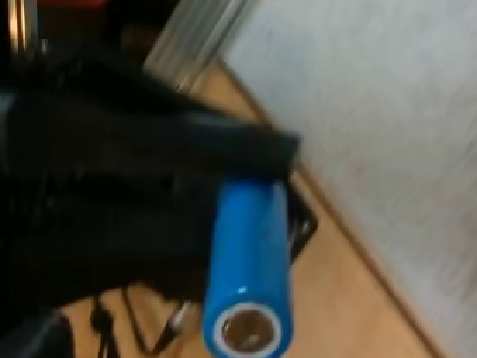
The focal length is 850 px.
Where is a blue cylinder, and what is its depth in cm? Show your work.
Location: (248, 310)
Edges: (208, 274), (289, 274)
Apparent span = 289 - 208 = 81 px
True span ≈ 1.7 cm
Distance = focal length * true span / apparent span = 850 * 1.7 / 81 = 17.8 cm
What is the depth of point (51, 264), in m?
0.227
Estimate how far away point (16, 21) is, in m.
0.219
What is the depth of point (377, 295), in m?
0.503
